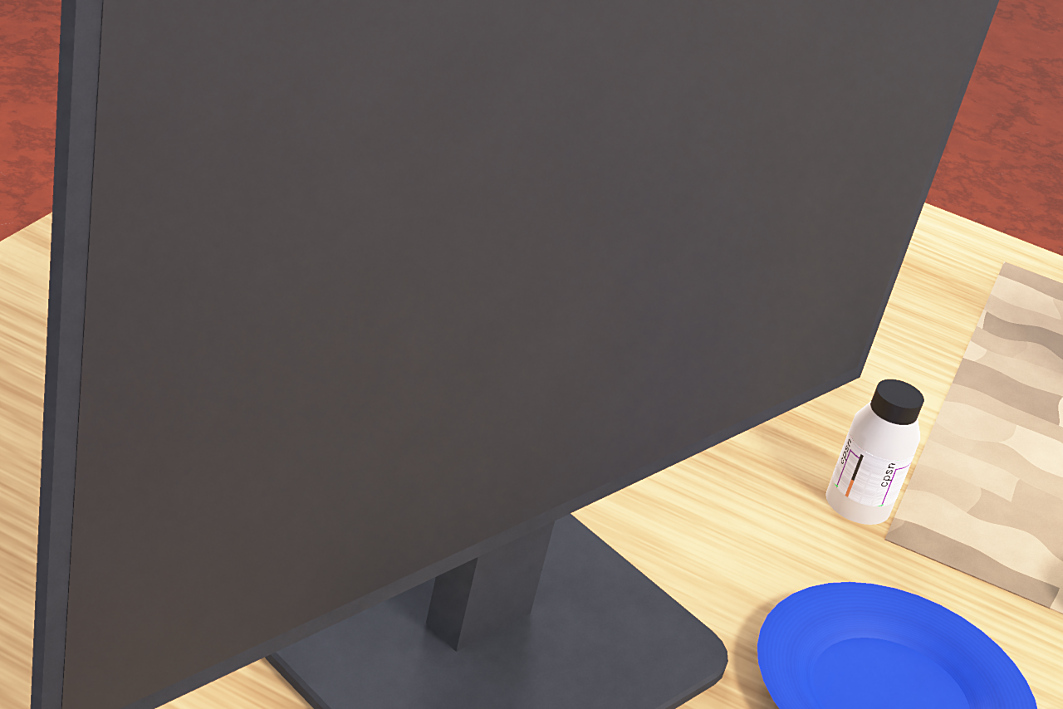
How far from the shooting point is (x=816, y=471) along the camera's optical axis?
112.2 cm

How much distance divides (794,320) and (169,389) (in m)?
0.427

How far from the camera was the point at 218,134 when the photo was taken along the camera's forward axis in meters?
0.579

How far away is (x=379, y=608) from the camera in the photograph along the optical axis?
923 millimetres

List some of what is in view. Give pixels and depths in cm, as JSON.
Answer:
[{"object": "bottle", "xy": [877, 454], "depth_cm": 105.6}]

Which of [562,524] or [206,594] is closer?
[206,594]

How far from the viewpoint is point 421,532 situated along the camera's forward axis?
0.802m

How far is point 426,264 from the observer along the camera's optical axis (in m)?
0.696

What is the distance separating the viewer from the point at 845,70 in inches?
33.27

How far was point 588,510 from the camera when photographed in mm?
1043

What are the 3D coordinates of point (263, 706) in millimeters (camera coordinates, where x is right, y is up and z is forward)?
(-134, -177, 863)

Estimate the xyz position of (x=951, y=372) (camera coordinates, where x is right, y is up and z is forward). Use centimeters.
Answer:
(30.7, -1.3, 125.8)

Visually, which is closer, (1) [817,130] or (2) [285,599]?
(2) [285,599]

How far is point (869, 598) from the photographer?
1.005m

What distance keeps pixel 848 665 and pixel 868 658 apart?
0.015 m

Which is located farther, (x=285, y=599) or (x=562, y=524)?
(x=562, y=524)

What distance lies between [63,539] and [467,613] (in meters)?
0.302

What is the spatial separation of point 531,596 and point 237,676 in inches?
6.44
